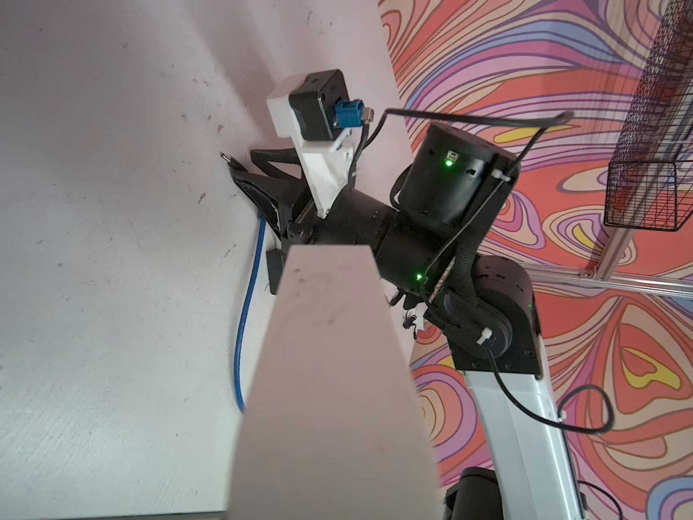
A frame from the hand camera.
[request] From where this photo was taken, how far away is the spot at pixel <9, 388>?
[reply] The spot at pixel <9, 388> sits about 6.4in away.
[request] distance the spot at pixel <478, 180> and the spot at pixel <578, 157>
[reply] They're about 24.7in apart.
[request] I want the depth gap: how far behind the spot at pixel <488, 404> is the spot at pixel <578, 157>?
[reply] 15.9in, approximately.
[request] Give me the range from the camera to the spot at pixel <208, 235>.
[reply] I'd estimate 10.5in.
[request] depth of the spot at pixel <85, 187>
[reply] Roughly 7.2in from the viewpoint.
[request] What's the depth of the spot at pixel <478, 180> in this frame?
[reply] It's about 8.0in away.
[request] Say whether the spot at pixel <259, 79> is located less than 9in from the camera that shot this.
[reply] no
